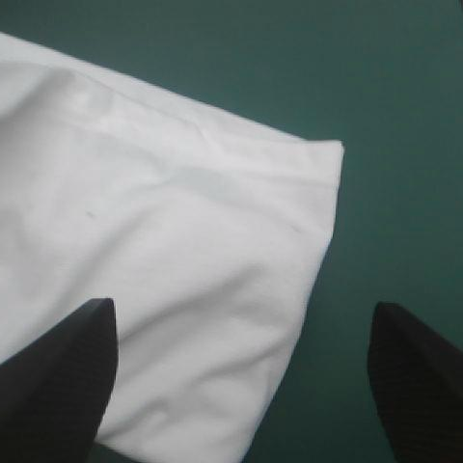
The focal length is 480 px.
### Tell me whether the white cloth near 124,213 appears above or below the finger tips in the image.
above

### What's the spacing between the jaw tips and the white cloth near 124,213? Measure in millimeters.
137 mm

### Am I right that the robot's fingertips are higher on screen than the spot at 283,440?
yes

